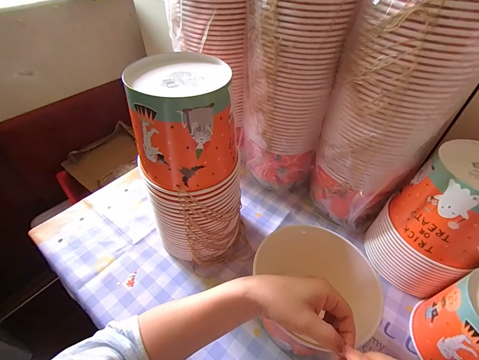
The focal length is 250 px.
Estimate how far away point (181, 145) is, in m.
0.342
